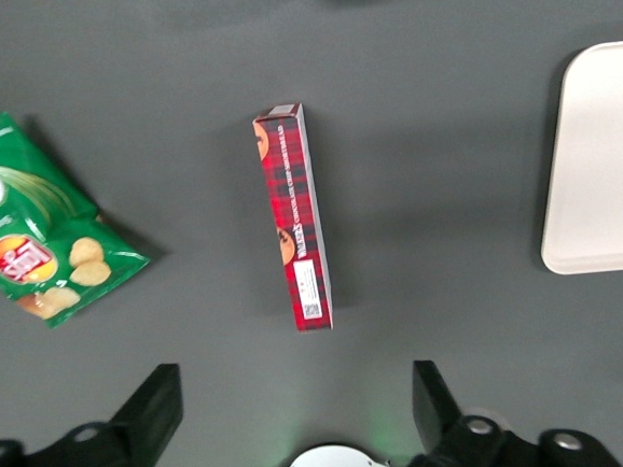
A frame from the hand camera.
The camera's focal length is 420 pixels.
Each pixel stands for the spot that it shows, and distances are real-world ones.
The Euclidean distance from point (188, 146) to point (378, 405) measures 436 millimeters.
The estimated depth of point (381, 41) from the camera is 401 millimeters.
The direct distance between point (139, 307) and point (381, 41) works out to 422 millimeters.
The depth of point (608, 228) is 474 millimeters.
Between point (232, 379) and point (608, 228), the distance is 513 millimeters.
